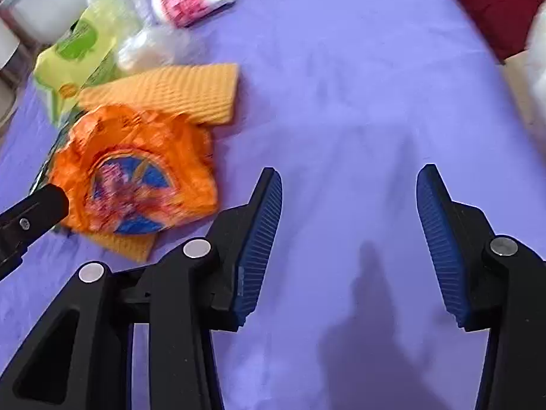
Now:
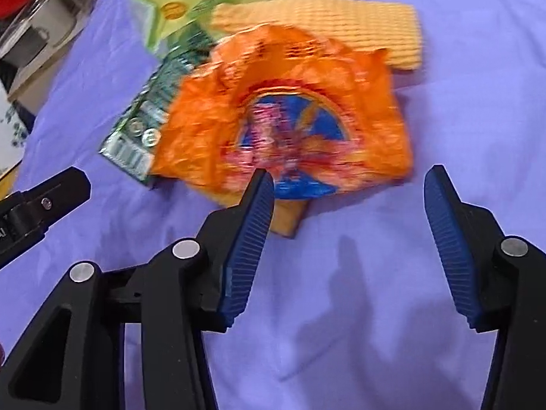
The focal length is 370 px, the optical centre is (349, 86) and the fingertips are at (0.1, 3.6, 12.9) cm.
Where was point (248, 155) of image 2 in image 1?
[99, 204]
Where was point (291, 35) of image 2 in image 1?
[123, 110]
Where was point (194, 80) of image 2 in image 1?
[60, 153]
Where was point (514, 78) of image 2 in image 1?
[318, 117]
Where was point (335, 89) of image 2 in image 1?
[157, 148]
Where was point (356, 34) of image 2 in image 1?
[179, 100]
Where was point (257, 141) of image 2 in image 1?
[105, 193]
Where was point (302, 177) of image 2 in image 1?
[138, 218]
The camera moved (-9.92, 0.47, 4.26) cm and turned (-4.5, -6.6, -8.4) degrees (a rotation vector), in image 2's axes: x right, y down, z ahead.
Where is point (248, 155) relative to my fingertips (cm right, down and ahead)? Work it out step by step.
Same point in image 1: (99, 204)
Lens distortion: too large to triangulate
Estimated depth: about 17.2 cm
Right of the camera: about -4.9 cm
Down from the camera: about 3.3 cm
Offset = (right, down, depth) - fingertips = (-4.9, 3.3, 17.2) - (0.1, 3.6, 12.9) = (-5.0, -0.3, 4.3) cm
Would the fingertips close on that exact spot? no
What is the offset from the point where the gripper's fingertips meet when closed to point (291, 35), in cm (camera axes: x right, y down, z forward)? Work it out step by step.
Same point in image 1: (123, 110)
Lens distortion: too large to triangulate
Estimated depth: about 19.4 cm
Right of the camera = (x - centre x) * depth / focal length = (291 - 349) * 19.4 / 370 = -3.0 cm
Down from the camera = (y - centre y) * depth / focal length = (35 - 86) * 19.4 / 370 = -2.7 cm
Offset = (right, down, depth) - fingertips = (-3.0, -2.7, 19.4) - (0.1, 3.6, 12.9) = (-3.1, -6.3, 6.5) cm
Would the fingertips close on that exact spot? no
